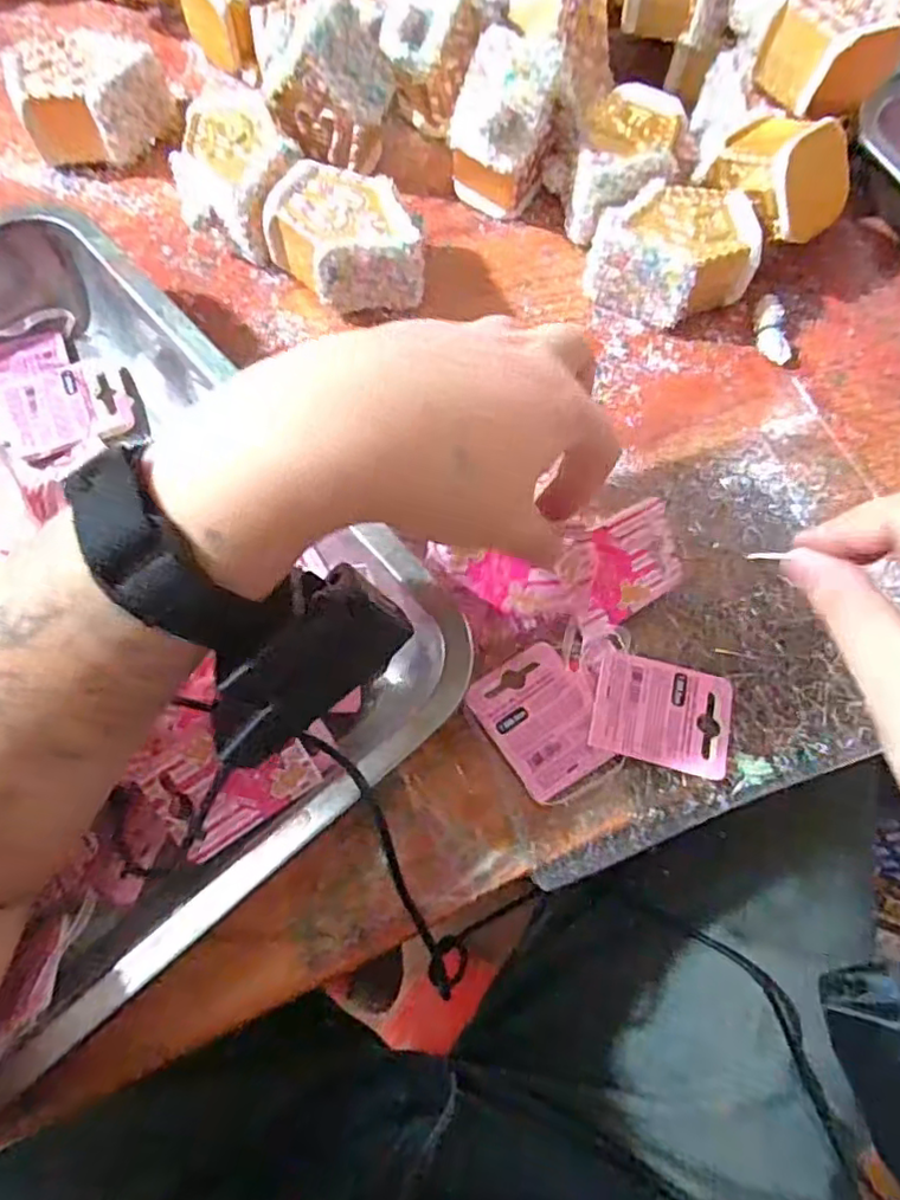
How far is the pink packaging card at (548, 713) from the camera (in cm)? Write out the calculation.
Edges: (504, 662), (587, 778)
Actual size ≈ 6.3 cm
Apparent size = √((587 − 504)² + (778 − 662)²) = 143 px
Focal length ≈ 700 px
Depth = focal length × actual size ÷ apparent size = 700 × 6.3 ÷ 143 = 30.8 cm
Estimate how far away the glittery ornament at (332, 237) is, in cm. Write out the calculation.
Edges: (264, 237), (423, 237)
Actual size ≈ 8.8 cm
Apparent size = 423 − 264 = 159 px
Depth = focal length × actual size ÷ apparent size = 700 × 8.8 ÷ 159 = 38.7 cm
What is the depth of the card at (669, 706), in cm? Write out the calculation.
Edges: (593, 697), (730, 736)
Actual size ≈ 6.2 cm
Apparent size = √((730 − 593)² + (736 − 697)²) = 142 px
Depth = focal length × actual size ÷ apparent size = 700 × 6.2 ÷ 142 = 30.6 cm
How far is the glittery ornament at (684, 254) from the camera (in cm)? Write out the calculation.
Edges: (586, 255), (761, 254)
Actual size ≈ 9.6 cm
Apparent size = √((761 − 586)² + (255 − 254)²) = 175 px
Depth = focal length × actual size ÷ apparent size = 700 × 9.6 ÷ 175 = 38.4 cm
